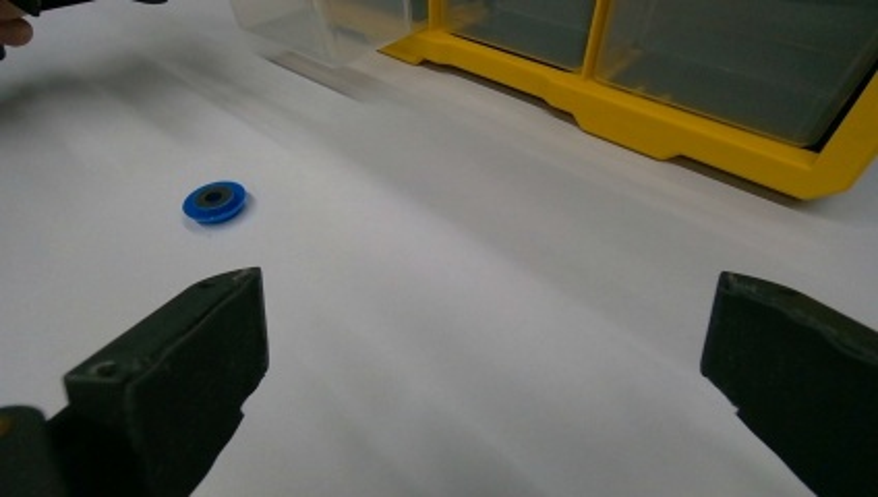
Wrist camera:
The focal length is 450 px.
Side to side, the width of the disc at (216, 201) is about 3.1 cm.
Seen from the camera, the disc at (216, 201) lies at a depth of 21.9 cm.
